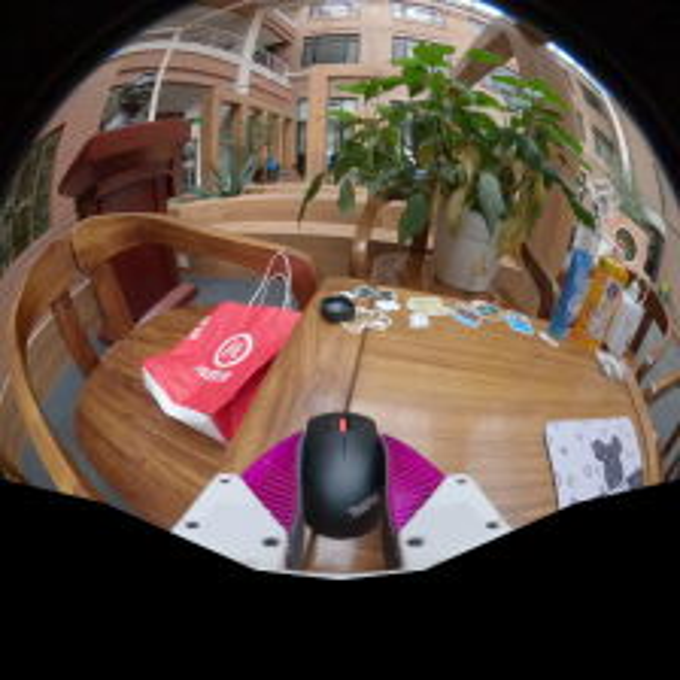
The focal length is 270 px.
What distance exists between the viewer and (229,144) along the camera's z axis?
412.3cm

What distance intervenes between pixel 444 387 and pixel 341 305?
161mm

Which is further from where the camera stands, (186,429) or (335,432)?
(186,429)

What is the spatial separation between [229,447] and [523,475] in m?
0.26

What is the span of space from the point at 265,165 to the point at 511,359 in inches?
260.22

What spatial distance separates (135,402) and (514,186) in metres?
1.09

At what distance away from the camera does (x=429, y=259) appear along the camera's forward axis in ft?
3.40

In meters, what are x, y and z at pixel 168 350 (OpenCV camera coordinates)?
(-0.405, 0.027, 0.531)

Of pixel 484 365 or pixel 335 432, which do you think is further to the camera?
pixel 484 365

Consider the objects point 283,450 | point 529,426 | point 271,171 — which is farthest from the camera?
point 271,171

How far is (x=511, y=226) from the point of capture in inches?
23.62

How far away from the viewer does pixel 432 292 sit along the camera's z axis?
790mm

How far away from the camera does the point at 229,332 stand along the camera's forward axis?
20.32 inches

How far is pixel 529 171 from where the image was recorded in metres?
0.46

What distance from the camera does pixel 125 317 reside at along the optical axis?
56.3 cm

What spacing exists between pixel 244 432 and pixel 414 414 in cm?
15.1

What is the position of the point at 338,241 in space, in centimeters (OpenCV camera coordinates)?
(-1.0, -50.9, 132.0)

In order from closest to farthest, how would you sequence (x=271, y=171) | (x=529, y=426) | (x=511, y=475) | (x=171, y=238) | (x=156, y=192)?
(x=511, y=475) → (x=529, y=426) → (x=171, y=238) → (x=156, y=192) → (x=271, y=171)

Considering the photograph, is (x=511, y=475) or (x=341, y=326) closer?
(x=511, y=475)

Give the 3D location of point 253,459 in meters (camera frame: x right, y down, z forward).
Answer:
(-0.068, 0.094, 0.185)

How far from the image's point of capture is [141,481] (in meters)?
0.27

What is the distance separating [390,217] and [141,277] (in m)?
1.52

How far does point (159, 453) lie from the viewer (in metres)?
0.32
